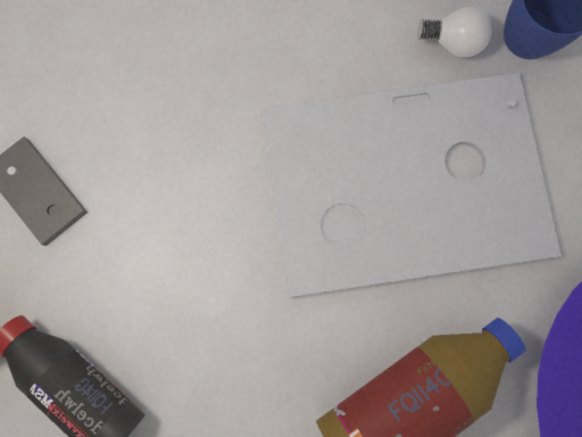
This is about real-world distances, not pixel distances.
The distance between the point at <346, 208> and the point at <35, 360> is 25.4 centimetres.
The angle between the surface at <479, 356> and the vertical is 55 degrees.
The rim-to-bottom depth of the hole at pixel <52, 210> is 0.3 centimetres.
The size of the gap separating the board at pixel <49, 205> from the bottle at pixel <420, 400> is 24.1 centimetres.
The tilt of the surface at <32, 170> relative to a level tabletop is 0 degrees.
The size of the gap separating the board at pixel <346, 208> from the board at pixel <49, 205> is 15.2 centimetres.
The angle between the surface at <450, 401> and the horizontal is 5 degrees.
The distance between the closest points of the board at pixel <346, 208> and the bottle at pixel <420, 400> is 4.2 centimetres.
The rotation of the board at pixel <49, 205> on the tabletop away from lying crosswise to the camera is 49 degrees.
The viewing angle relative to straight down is 9 degrees.
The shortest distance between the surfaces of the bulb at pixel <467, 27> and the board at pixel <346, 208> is 1.8 centimetres.
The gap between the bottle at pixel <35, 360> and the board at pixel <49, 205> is 5.6 centimetres.
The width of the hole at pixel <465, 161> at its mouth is 3.3 centimetres.
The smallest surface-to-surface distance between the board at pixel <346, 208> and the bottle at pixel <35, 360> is 13.6 centimetres.
